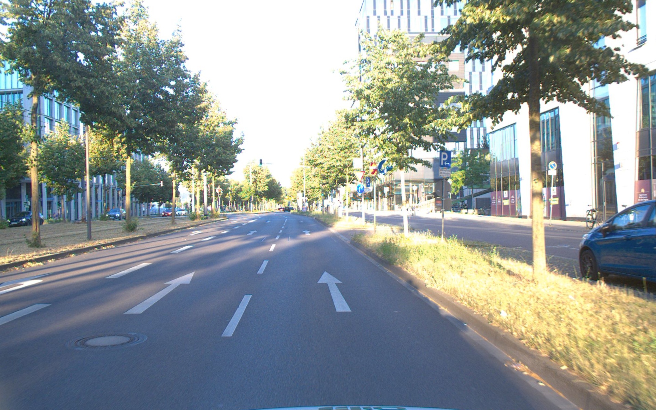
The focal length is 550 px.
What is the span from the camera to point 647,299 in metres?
7.28

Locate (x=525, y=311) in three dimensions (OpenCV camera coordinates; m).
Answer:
(2.26, 1.23, 6.47)

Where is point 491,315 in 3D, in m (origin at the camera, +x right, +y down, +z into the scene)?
(1.96, 1.34, 6.82)

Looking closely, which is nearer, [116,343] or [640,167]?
[116,343]

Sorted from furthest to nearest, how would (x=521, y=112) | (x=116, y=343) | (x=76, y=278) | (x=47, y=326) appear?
(x=76, y=278) → (x=521, y=112) → (x=47, y=326) → (x=116, y=343)

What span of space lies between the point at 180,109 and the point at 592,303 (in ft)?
76.8

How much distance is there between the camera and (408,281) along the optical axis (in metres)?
11.2

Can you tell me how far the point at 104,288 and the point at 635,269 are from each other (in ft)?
30.3

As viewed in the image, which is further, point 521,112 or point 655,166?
point 655,166

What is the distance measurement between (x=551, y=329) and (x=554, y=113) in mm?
32850

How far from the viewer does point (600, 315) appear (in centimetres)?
629

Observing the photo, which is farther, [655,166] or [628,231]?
[655,166]

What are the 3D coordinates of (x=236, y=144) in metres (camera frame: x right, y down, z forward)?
(-8.77, -4.98, 50.23)

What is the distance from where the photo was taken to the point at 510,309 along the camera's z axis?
6.89 meters

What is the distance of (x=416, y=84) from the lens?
59.9 ft

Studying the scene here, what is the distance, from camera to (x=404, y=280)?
11.2 meters

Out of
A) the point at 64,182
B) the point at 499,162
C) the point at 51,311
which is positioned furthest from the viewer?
the point at 64,182

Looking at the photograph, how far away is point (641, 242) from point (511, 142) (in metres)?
35.7

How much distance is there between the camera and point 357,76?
17600mm

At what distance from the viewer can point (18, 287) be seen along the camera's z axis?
34.7 feet

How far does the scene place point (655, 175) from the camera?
25.8m

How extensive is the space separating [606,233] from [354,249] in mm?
10484

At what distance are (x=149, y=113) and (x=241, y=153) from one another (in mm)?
22420
